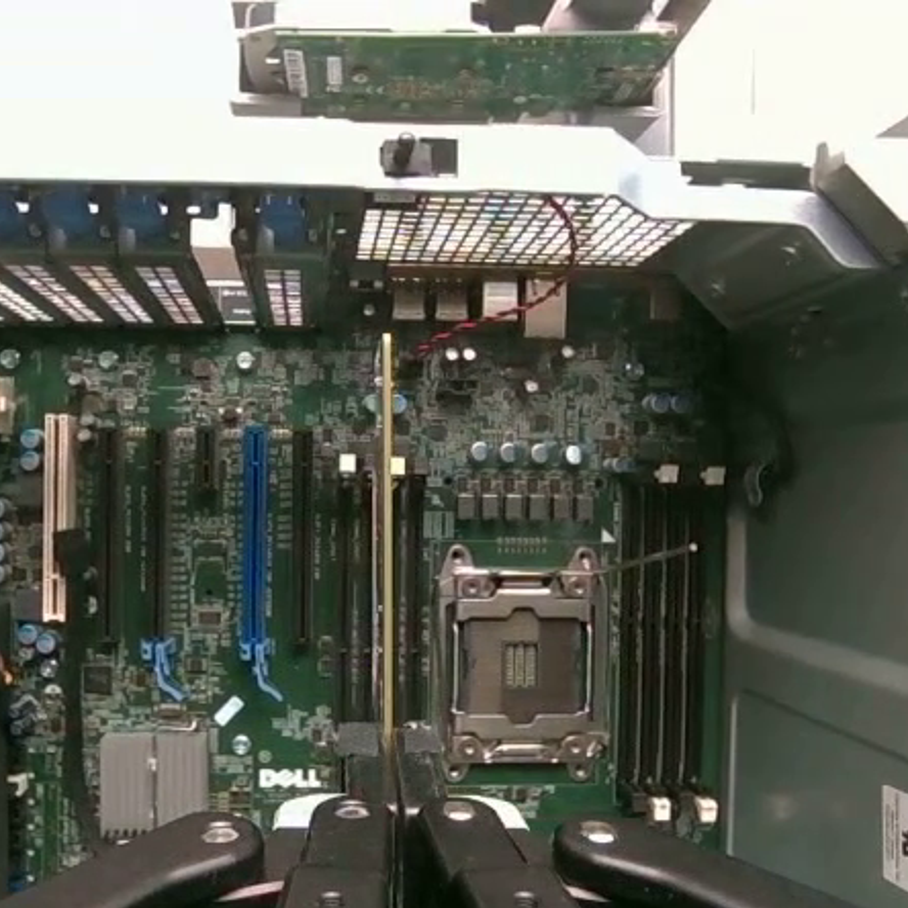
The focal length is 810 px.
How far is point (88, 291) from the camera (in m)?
0.28
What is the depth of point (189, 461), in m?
0.35
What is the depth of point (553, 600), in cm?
34.7
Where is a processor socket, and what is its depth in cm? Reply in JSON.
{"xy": [524, 653], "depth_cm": 34.9}
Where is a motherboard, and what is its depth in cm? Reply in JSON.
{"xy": [189, 481], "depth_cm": 34.6}
